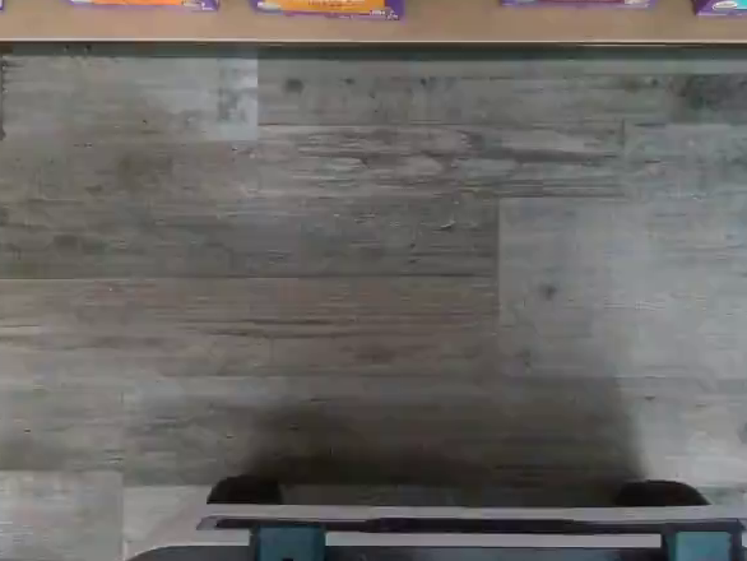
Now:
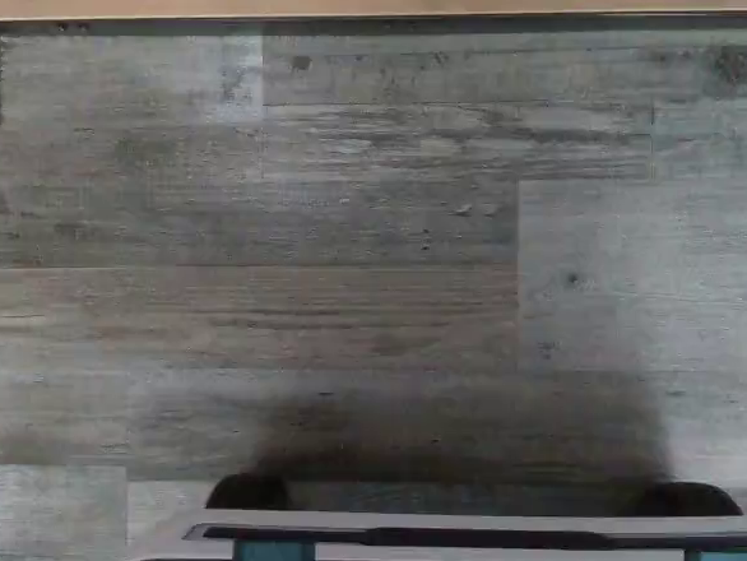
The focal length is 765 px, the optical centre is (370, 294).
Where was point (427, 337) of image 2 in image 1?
[414, 345]
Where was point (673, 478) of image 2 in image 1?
[644, 478]
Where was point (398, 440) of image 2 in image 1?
[386, 444]
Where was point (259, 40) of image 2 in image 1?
[255, 63]
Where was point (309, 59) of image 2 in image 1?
[302, 81]
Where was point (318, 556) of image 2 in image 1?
[328, 542]
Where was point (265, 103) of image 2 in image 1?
[260, 123]
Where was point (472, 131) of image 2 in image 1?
[456, 152]
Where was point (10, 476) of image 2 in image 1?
[8, 482]
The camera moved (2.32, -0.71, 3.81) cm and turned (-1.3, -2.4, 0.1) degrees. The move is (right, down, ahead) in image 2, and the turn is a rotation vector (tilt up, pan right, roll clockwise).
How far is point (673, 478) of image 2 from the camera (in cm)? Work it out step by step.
Match in image 1: (644, 478)
Lens distortion: small
With the camera's turn undone = (644, 478) rotated by (1.3, 2.4, -0.1) degrees = (679, 462)
Disparity in y = 462 - 478 = -16 px
Pixels from centre = 462 - 294 = 168 px
Depth = (focal length * move down - pixels from centre * move ahead) / disparity = (765 * (-0.71) - 168 * 3.81) / (-16) = (-543.15 - 640.08) / (-16) = -1183.23 / (-16) = 74.0 cm
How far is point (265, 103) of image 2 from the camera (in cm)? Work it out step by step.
Match in image 1: (260, 123)
Lens distortion: small
With the camera's turn undone = (260, 123) rotated by (1.3, 2.4, -0.1) degrees = (292, 106)
Disparity in x = 292 - 265 = 27 px
Pixels from centre = 292 - 370 = -78 px
Depth = (focal length * move right - pixels from centre * move ahead) / disparity = (765 * 2.32 - (-78) * 3.81) / 27 = (1774.8 - (-297.18)) / 27 = 2071.98 / 27 = 76.7 cm
